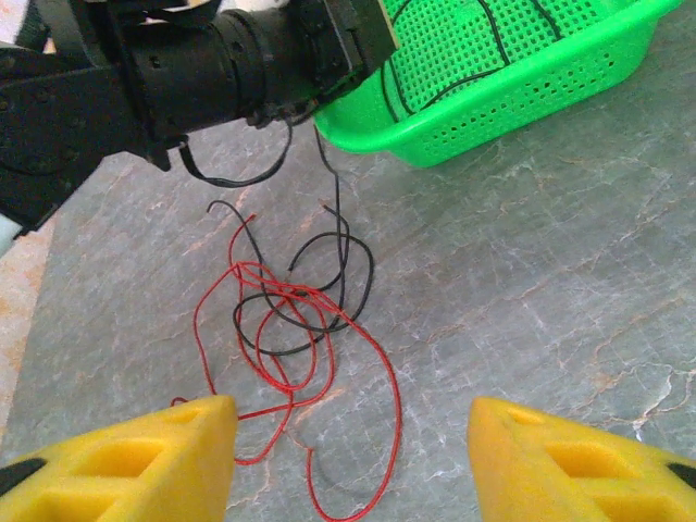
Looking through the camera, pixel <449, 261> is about 33.4 centimeters away.
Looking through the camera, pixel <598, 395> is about 25.4 centimeters away.
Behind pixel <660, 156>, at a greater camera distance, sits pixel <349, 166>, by 14.4 centimeters.
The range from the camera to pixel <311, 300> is 39.3 centimeters.
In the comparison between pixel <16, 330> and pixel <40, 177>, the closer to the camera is pixel <40, 177>.
